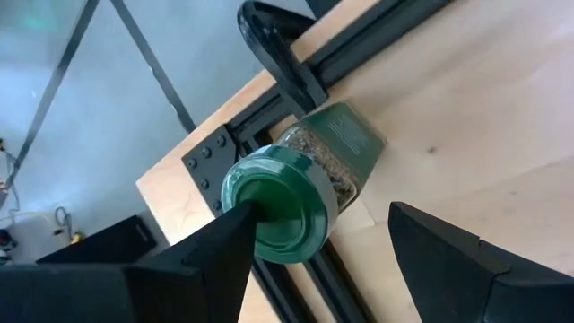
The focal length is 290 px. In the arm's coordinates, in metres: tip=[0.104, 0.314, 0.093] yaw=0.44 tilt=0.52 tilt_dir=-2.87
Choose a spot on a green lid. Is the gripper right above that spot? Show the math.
Green lid: pixel (278, 178)
Spot straight below the gripper: (316, 215)
Offset right in the image ≈ -0.010 m
Offset up in the image ≈ 0.017 m
Image right, in the arm's axes = (cos(yaw), sin(yaw)) = (cos(0.44), sin(0.44)) = (0.905, 0.426)
Image up, in the arm's axes = (-sin(yaw), cos(yaw)) = (-0.426, 0.905)
Move = offset right × image right + offset up × image up = -0.010 × (0.905, 0.426) + 0.017 × (-0.426, 0.905) = (-0.016, 0.011) m
Goal = tip + move = (0.104, 0.314) + (-0.016, 0.011) = (0.088, 0.325) m
Distance to move = √((-0.016)² + 0.011²) = 0.019 m
Lined up (within 0.02 m)? 0.019 < 0.02, so yes
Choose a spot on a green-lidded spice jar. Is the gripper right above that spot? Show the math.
Green-lidded spice jar: pixel (303, 175)
Spot straight below the gripper: (316, 215)
Offset right in the image ≈ -0.002 m
Offset up in the image ≈ 0.017 m
Image right, in the arm's axes = (cos(yaw), sin(yaw)) = (cos(0.44), sin(0.44)) = (0.905, 0.426)
Image up, in the arm's axes = (-sin(yaw), cos(yaw)) = (-0.426, 0.905)
Move = offset right × image right + offset up × image up = -0.002 × (0.905, 0.426) + 0.017 × (-0.426, 0.905) = (-0.009, 0.015) m
Goal = tip + move = (0.104, 0.314) + (-0.009, 0.015) = (0.095, 0.329) m
Distance to move = √((-0.009)² + 0.015²) = 0.017 m
Lined up (within 0.02 m)? 0.017 < 0.02, so yes
